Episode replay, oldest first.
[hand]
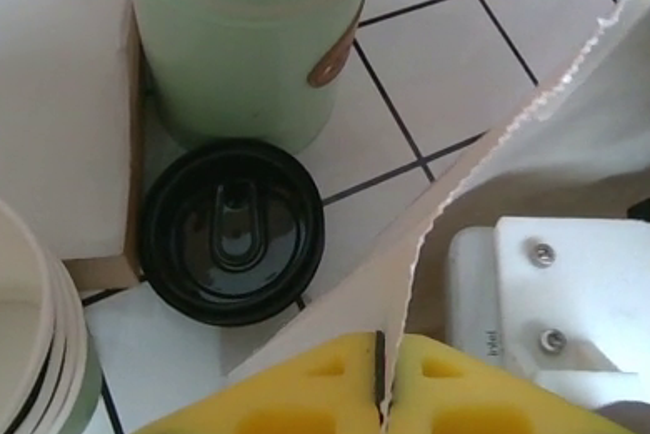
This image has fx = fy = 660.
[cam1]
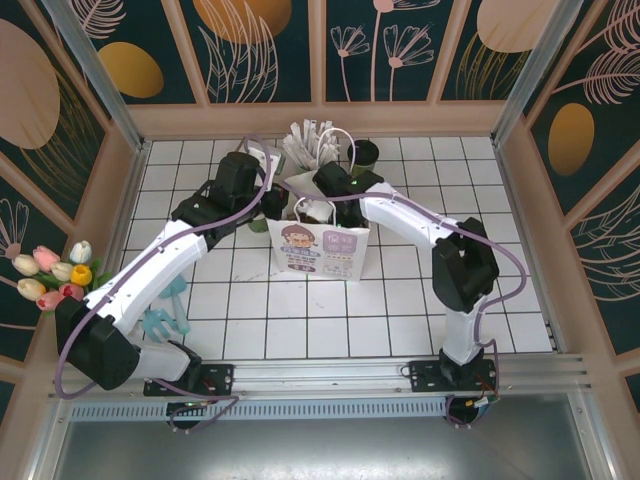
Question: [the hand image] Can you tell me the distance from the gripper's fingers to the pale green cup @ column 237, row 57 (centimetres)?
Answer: 20 cm

